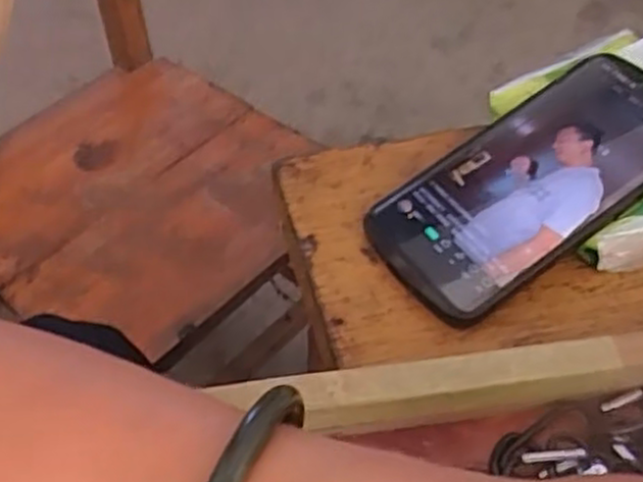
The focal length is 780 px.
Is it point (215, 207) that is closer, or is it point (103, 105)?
point (215, 207)

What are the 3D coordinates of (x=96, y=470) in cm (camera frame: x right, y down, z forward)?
(-5.9, 6.0, 20.4)

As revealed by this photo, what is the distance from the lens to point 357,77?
1.23 meters

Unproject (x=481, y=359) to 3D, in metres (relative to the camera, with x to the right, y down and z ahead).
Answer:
(0.061, 0.045, 0.300)

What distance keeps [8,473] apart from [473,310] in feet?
0.71

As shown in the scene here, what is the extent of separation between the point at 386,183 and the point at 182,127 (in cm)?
36.1

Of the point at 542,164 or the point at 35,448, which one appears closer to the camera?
the point at 35,448

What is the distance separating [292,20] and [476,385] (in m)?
1.11

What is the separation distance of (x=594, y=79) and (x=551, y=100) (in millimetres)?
25

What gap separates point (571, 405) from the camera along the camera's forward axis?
314 millimetres

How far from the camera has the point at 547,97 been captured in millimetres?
409

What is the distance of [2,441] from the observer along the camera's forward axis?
0.21 m

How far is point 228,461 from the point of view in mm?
197

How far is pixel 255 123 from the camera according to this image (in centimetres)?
72.2

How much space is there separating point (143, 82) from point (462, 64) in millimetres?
703

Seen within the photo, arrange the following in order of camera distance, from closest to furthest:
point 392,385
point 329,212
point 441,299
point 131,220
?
point 392,385
point 441,299
point 329,212
point 131,220

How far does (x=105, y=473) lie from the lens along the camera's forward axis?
0.20 m

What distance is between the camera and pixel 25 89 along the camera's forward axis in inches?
50.81

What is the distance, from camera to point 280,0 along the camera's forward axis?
1.35m

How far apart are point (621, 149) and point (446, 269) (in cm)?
11.0

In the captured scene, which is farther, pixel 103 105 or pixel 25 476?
pixel 103 105

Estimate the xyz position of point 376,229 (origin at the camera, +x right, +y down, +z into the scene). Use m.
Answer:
(0.027, -0.006, 0.383)

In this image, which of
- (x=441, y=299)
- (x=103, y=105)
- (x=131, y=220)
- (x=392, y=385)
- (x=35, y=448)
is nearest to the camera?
(x=35, y=448)
